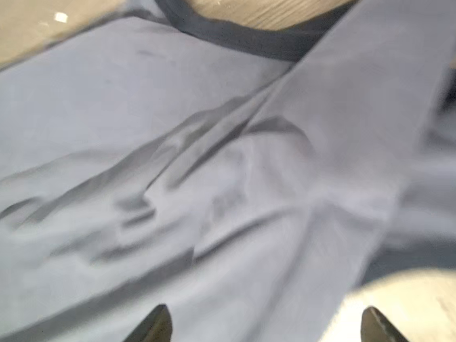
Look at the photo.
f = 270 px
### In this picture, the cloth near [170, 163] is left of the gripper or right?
Left

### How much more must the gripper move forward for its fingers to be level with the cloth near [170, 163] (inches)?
About 4.7 inches

